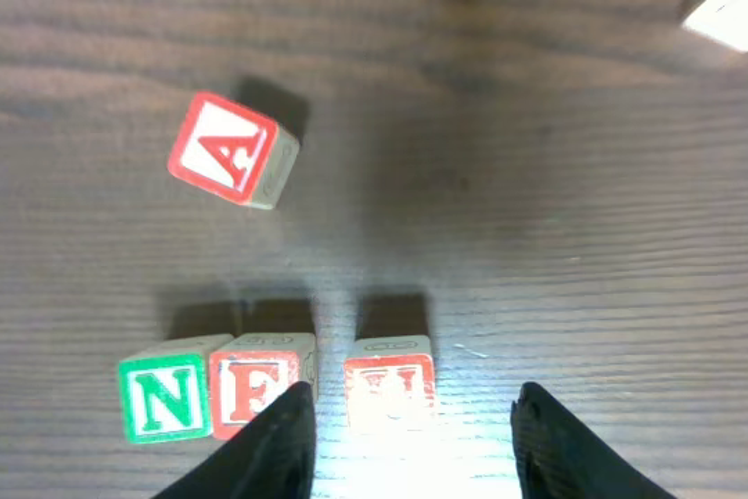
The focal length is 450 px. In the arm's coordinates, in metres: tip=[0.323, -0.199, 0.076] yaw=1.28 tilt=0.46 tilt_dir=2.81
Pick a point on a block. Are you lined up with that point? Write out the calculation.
Block: at (234, 149)
Where the gripper would land: (403, 349)
Error right in the image ≈ -0.056 m
Error up in the image ≈ 0.067 m
Image right, in the arm's axes = (cos(yaw), sin(yaw)) = (cos(1.28), sin(1.28)) = (0.287, 0.958)
Image up, in the arm's axes = (-sin(yaw), cos(yaw)) = (-0.958, 0.287)
Move = error right × image right + error up × image up = -0.056 × (0.287, 0.958) + 0.067 × (-0.958, 0.287) = (-0.080, -0.034) m
Target = tip + move = (0.323, -0.199) + (-0.080, -0.034) = (0.243, -0.233) m
Distance to move = √((-0.080)² + (-0.034)²) = 0.087 m
Lined up (within 0.02 m)? 0.087 ≥ 0.02, so no
